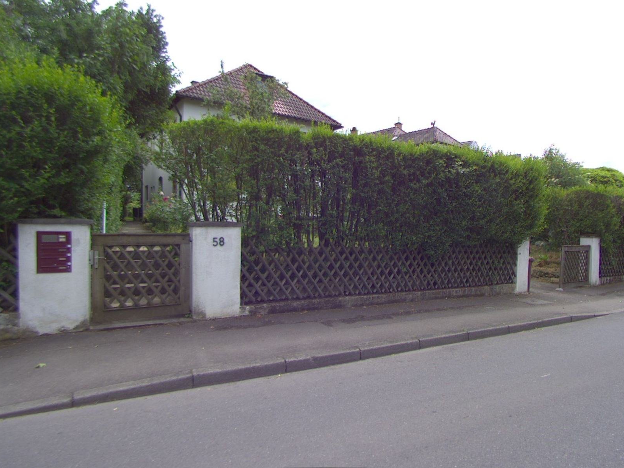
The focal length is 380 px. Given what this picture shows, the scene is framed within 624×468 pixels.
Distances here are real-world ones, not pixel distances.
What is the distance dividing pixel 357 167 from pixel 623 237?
39.2 ft

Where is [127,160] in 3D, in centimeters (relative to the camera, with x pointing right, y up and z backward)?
(-267, 102, -572)

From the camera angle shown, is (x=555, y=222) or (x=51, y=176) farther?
(x=555, y=222)

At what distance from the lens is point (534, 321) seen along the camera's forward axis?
6951 mm

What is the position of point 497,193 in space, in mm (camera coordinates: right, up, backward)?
(4164, 873, -8427)

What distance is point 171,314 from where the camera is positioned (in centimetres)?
663

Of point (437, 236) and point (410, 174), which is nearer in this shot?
point (410, 174)

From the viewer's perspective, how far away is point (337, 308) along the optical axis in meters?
6.84

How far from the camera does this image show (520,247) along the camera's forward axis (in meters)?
9.52

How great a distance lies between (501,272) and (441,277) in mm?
2176

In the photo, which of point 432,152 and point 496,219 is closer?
point 432,152

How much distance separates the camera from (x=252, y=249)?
6.33 m

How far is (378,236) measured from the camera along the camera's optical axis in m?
7.49

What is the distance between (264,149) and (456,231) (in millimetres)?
4471

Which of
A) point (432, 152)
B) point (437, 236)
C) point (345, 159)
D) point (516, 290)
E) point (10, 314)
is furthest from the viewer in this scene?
point (516, 290)

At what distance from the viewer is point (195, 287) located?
569 centimetres

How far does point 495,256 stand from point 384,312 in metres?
3.85

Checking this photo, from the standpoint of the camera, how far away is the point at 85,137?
5.11 meters

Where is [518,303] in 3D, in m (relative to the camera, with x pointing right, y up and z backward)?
(4.91, -1.58, -8.88)

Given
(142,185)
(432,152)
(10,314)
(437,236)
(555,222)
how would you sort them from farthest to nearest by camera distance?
(142,185)
(555,222)
(437,236)
(432,152)
(10,314)

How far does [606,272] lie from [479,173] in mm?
7925

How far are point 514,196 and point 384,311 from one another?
4387 mm

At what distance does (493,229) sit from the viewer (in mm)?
8733
